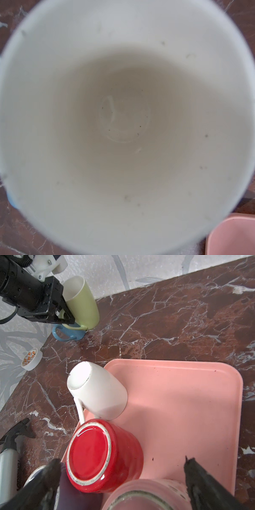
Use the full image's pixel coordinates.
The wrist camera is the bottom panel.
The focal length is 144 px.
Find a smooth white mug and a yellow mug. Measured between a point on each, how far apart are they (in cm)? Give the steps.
Smooth white mug: pixel (99, 391), depth ≈ 23.5 cm
Yellow mug: pixel (81, 301), depth ≈ 34.0 cm
Offset in the image plane ≈ 20.3 cm
Depth offset = 34.0 - 23.5 = 10.5 cm
Straight-line distance = sqrt(offset in the image plane^2 + depth offset^2) = sqrt(20.3^2 + 10.5^2) = 22.9 cm
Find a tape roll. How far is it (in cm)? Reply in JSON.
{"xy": [31, 358], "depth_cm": 61.6}
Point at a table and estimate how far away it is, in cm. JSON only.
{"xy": [209, 310], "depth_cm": 30.5}
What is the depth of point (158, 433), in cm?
23.7
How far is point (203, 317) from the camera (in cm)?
30.3
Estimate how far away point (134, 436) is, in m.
0.241
